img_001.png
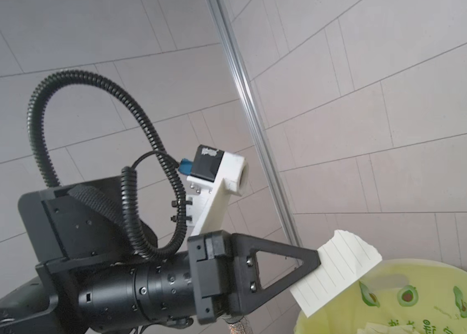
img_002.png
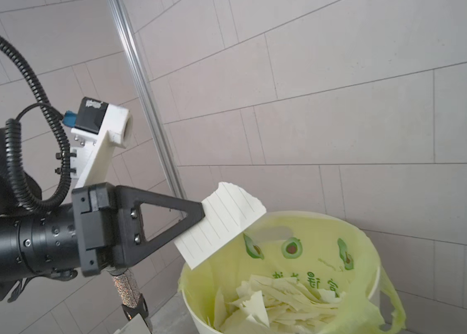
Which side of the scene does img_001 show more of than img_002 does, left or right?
left
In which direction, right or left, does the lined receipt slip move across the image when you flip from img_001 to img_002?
left
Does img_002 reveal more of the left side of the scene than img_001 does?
no
